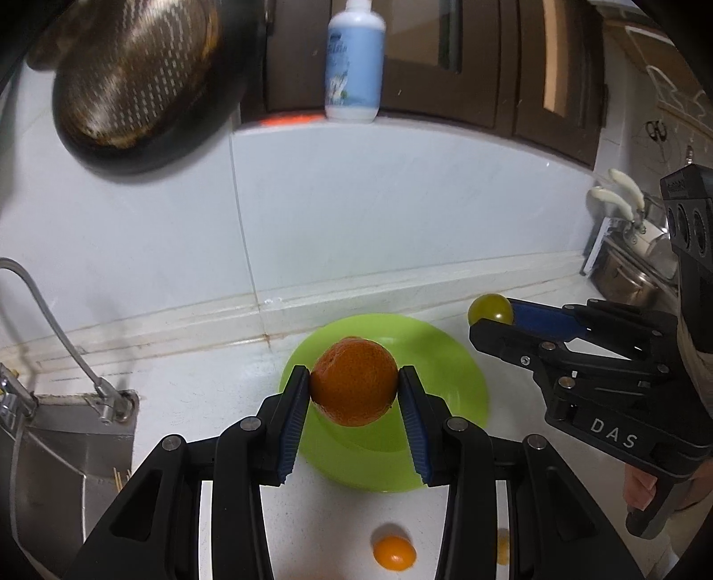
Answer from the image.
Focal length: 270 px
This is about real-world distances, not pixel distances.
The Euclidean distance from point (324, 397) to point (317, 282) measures 23.8 cm.
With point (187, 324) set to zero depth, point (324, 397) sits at -19.1 cm.
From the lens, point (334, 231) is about 29.8 cm away.
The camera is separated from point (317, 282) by 33.3 cm.
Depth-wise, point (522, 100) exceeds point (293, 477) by 8.6 cm.
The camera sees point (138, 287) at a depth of 25.4 cm.
